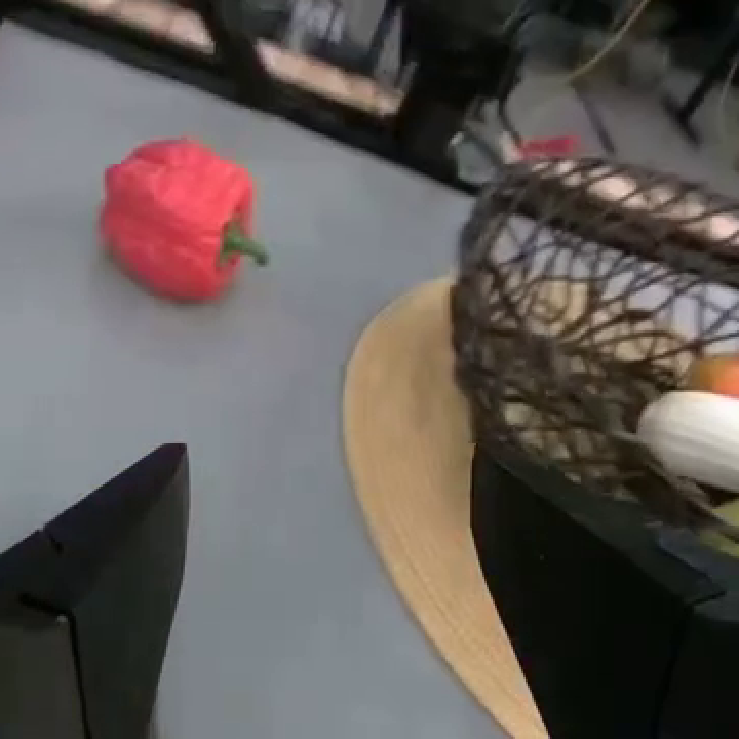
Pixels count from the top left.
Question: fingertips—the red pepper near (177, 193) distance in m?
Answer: 0.249 metres

